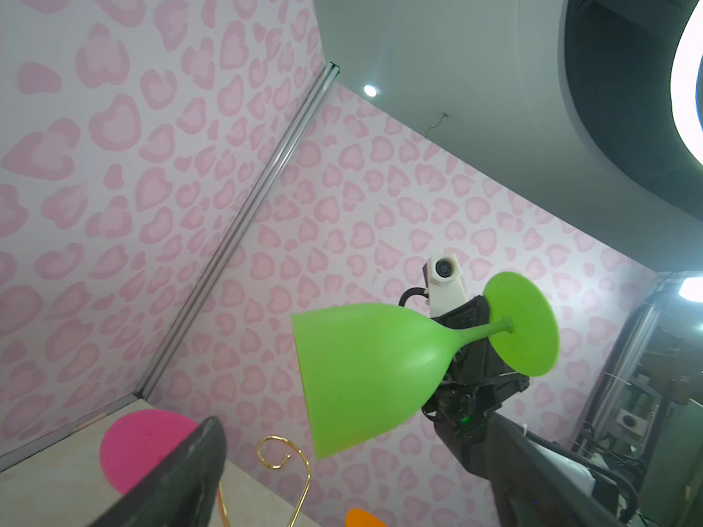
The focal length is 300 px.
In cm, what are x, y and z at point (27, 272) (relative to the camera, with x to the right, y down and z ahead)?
(-41.5, 1.1, 38.7)

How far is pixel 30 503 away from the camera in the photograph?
0.439 metres

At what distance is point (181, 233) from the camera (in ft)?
2.070

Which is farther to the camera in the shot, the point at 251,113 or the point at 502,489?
the point at 251,113

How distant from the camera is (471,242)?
0.827 m

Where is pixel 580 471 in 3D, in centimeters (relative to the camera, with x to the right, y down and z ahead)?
(30.2, 25.7, 39.9)

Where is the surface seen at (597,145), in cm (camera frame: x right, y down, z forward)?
(167.9, -75.4, 205.0)

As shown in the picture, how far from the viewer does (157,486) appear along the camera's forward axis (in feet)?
0.220

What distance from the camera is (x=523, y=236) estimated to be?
82.5cm

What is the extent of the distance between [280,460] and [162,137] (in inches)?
29.48

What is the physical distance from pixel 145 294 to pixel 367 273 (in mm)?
508

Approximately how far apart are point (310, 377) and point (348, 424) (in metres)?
0.033

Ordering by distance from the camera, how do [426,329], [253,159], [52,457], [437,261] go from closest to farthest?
[426,329], [437,261], [52,457], [253,159]

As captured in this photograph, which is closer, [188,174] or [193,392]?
[188,174]

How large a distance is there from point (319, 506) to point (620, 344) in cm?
86.6

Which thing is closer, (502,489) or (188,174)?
(502,489)

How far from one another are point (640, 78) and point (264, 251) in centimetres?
247.9

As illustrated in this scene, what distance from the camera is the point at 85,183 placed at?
1.312 ft

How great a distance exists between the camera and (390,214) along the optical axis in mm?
832

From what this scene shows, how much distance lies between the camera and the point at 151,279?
61.2cm

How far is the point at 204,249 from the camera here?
74.3 cm

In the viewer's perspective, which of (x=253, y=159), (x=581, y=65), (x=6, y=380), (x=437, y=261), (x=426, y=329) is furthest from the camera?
(x=581, y=65)

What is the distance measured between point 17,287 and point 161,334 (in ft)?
1.300
